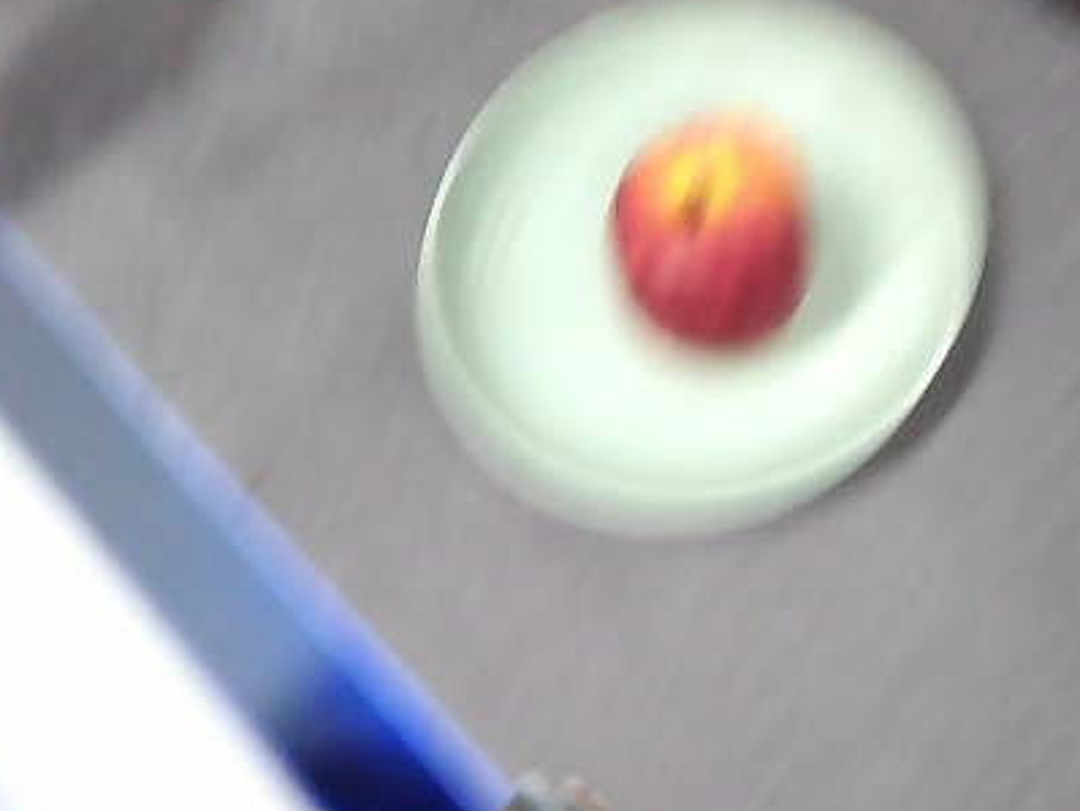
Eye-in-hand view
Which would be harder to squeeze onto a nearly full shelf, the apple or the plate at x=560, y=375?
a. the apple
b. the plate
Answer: b. the plate
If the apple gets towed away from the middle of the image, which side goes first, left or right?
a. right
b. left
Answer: a. right
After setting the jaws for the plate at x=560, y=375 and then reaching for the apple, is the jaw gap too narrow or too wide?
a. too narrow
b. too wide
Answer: b. too wide
